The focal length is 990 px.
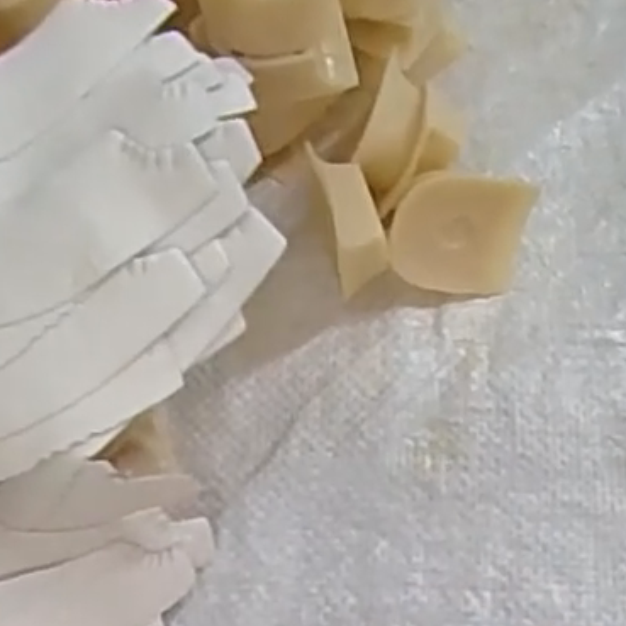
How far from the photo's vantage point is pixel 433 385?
314mm

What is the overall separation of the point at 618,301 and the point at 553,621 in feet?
0.35

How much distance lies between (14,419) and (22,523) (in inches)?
1.28

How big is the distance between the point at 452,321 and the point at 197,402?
8.7 centimetres

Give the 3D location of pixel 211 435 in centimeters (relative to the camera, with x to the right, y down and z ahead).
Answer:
(-3.2, 3.8, 31.2)

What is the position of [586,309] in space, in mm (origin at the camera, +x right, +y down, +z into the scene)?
(90, -1, 324)

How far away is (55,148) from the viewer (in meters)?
0.26

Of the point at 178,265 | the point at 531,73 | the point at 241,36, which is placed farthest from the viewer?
the point at 531,73

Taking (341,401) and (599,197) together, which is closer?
(341,401)

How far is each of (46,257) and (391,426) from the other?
11.8cm

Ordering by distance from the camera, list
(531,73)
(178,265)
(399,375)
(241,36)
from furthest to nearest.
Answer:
(531,73), (399,375), (241,36), (178,265)

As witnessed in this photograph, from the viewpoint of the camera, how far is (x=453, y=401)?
0.31 metres

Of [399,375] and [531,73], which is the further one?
[531,73]

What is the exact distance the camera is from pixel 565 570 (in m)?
0.29

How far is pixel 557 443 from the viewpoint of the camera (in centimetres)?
30.4

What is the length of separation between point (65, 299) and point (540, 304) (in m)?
0.16

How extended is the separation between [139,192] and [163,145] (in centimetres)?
1.3

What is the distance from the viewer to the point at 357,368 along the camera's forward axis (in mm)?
317

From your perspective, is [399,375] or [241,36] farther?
[399,375]

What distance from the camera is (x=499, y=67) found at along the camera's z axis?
0.37m

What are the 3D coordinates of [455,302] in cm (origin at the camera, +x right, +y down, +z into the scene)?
(4.7, -0.3, 32.8)

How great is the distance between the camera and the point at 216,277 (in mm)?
253

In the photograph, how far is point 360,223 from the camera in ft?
0.99
